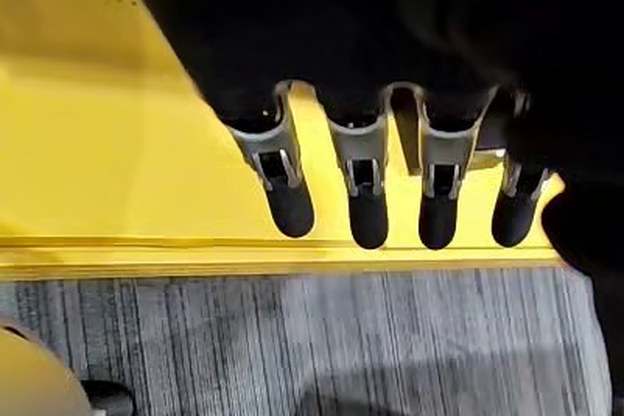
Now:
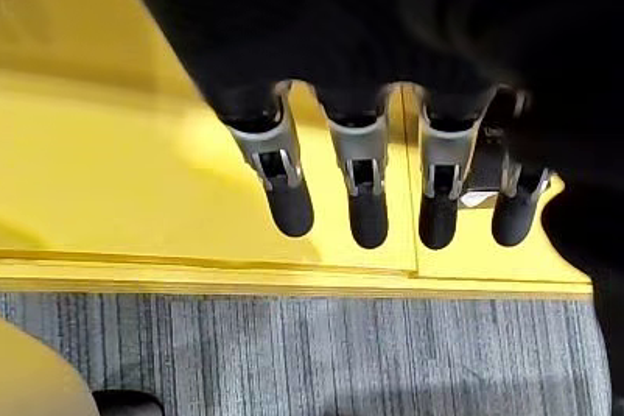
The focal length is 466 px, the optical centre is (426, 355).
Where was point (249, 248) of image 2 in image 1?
[194, 223]
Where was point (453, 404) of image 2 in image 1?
[439, 378]
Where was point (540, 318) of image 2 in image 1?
[528, 287]
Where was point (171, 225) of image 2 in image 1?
[106, 201]
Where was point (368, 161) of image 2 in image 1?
on the gripper
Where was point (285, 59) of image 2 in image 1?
on the gripper
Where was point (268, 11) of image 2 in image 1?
on the gripper
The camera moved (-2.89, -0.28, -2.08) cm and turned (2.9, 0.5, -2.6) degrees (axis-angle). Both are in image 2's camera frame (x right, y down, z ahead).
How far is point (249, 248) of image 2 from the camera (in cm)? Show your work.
Match in image 1: (194, 223)
Lens distortion: small
With the camera's turn undone = (194, 223) rotated by (-2.9, -0.5, 2.6) degrees = (198, 237)
Disparity in x = 198 - 249 = -51 px
Pixels from centre = 198 - 426 = -228 px
Depth = (focal length * move right - pixels from centre * move ahead) / disparity = (466 * (-2.89) - (-228) * (-2.08)) / (-51) = (-1346.74 - 474.24) / (-51) = -1820.98 / (-51) = 35.7 cm
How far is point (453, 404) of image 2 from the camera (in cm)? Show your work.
Match in image 1: (439, 378)
Lens distortion: small
With the camera's turn undone = (439, 378) rotated by (-2.9, -0.5, 2.6) degrees = (433, 402)
Disparity in x = 433 - 453 = -20 px
Pixels from centre = 433 - 426 = 7 px
Depth = (focal length * move right - pixels from centre * move ahead) / disparity = (466 * (-2.89) - 7 * (-2.08)) / (-20) = (-1346.74 - (-14.56)) / (-20) = -1332.18 / (-20) = 66.6 cm
